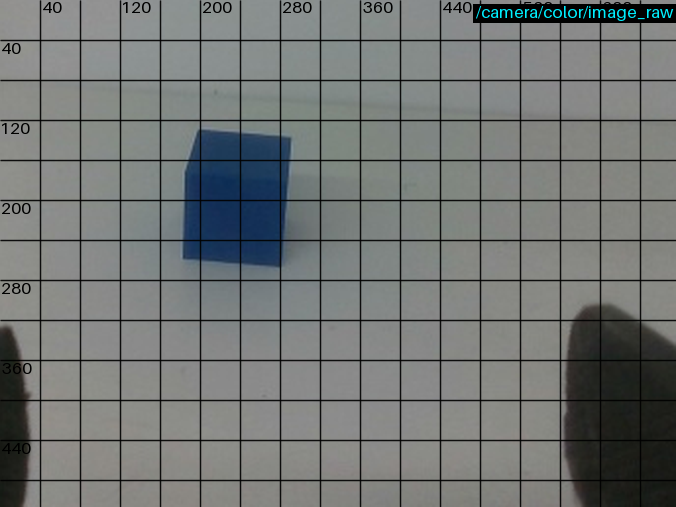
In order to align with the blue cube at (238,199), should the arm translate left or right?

left

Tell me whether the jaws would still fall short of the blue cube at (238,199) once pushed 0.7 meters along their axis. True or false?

false

